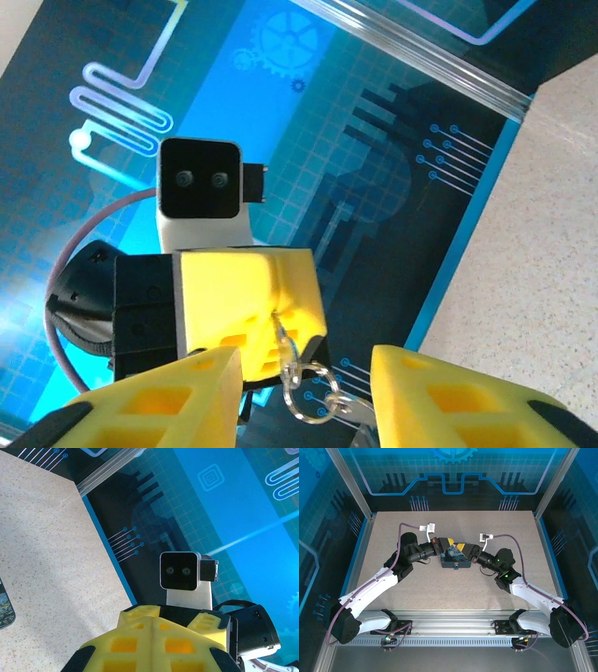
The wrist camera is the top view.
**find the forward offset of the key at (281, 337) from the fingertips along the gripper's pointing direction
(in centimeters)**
2.9 cm

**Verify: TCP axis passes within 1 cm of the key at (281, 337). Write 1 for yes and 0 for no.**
0

